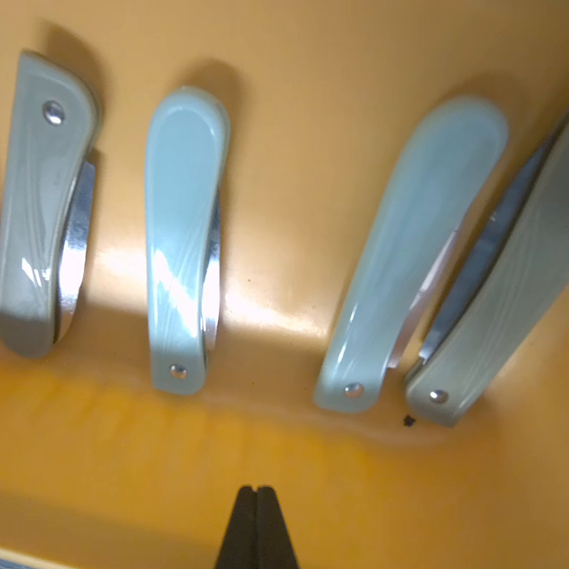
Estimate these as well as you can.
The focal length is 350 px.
the pale teal knife at column 182, row 239_width = 0.9 in
depth of the grey knife at column 536, row 256 = 3.8 in
the pale teal knife at column 182, row 239 tip-to-tip length = 3.8 in
the pale teal knife at column 182, row 239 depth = 4.2 in
the grey-green knife at column 38, row 219 distance from viewpoint = 4.5 in
